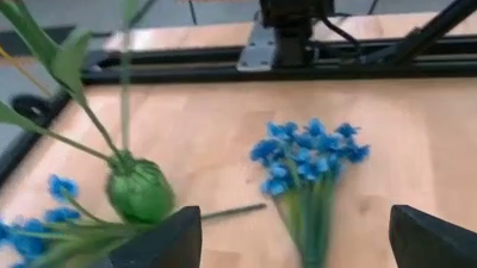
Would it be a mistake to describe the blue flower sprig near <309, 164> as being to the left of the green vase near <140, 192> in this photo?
yes
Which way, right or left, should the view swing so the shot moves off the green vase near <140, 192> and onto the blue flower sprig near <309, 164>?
right
